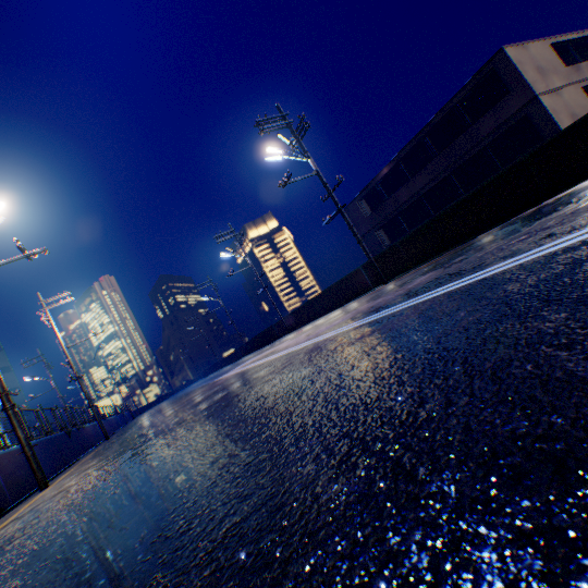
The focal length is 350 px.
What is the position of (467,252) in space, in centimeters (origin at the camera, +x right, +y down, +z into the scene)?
(359, -88, 731)

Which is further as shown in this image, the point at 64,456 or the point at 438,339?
the point at 64,456

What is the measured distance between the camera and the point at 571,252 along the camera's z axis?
232cm

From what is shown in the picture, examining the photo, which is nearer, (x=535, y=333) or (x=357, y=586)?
(x=357, y=586)

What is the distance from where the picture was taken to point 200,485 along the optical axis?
5.99ft

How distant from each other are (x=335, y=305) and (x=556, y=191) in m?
12.3

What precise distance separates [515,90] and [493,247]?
57.5 feet

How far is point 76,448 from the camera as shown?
50.6 ft

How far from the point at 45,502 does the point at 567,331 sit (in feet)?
22.9

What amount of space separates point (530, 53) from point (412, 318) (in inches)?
888

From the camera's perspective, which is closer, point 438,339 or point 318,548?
point 318,548

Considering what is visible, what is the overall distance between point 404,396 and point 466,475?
66cm

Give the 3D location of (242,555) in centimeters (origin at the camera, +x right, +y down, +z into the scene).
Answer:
(-14, 72, 98)

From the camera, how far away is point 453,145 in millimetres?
21185

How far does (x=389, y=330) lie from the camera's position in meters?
3.25

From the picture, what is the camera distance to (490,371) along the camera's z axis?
125 cm

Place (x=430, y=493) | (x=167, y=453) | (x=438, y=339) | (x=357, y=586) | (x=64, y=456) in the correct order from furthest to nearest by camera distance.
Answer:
(x=64, y=456)
(x=167, y=453)
(x=438, y=339)
(x=430, y=493)
(x=357, y=586)

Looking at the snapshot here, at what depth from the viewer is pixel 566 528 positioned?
567 millimetres

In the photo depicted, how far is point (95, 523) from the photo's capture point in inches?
89.9

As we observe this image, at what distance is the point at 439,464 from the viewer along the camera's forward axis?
0.90 m

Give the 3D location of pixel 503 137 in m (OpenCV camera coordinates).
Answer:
(11.64, -8.71, 19.47)

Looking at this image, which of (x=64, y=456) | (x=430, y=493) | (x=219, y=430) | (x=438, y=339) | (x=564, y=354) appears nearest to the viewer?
(x=430, y=493)

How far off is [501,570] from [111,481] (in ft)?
13.4
